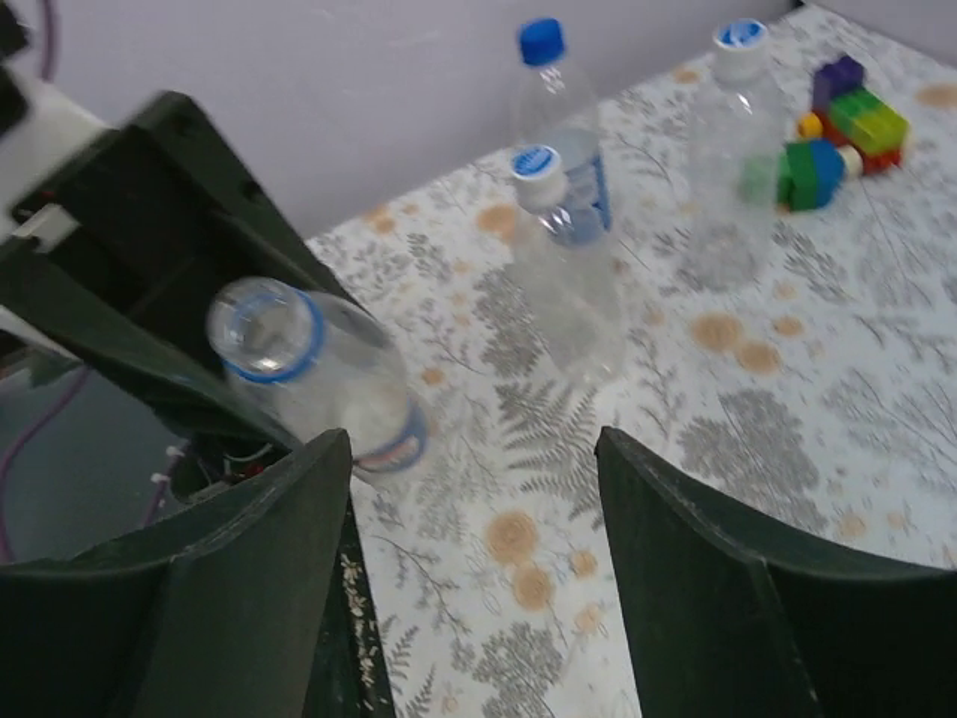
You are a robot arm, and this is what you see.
Relative to the hand, does the cap at [540, 36] fall on the left or right? Answer: right
I need the approach-axis distance from the fingertips to the cap at [540, 36]. Answer: 33 cm
